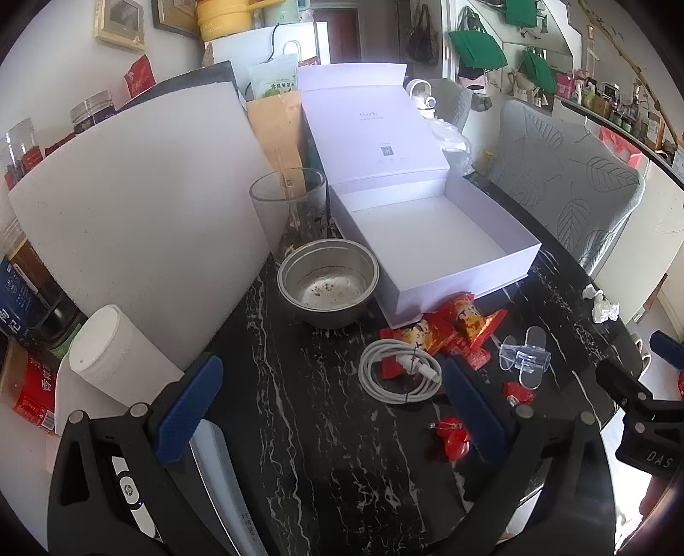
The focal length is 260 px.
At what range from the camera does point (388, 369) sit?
8.93 inches

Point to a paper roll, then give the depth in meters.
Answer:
(115, 355), 0.122 meters

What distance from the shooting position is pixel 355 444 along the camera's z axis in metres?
0.19

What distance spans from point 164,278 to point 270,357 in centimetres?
13.0

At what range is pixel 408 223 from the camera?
15.08 inches

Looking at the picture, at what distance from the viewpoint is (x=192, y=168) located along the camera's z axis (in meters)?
0.23

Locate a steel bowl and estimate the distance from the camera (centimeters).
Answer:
(329, 284), 30.7 centimeters

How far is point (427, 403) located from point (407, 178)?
1.104 feet

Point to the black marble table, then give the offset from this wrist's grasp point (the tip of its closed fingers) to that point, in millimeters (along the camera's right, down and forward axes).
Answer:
(324,448), offset (-7, 110, 54)

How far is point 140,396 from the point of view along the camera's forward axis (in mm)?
141

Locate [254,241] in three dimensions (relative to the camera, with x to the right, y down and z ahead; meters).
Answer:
(-0.101, -0.043, 0.325)

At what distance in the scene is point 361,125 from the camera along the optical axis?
398 mm

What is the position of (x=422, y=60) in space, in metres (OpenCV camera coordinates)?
(0.771, -1.855, 1.611)

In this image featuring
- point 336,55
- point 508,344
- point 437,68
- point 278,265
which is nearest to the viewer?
point 508,344

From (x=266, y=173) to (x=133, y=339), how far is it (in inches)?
11.89

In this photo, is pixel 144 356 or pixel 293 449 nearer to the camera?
pixel 144 356

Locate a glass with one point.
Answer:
(288, 205)

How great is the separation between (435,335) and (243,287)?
225 millimetres

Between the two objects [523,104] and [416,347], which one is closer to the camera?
[416,347]

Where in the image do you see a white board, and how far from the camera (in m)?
(141,231), 0.176 m

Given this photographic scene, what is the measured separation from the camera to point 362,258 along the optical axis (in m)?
0.27

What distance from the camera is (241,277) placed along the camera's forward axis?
0.30 m

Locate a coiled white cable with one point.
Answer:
[399,370]
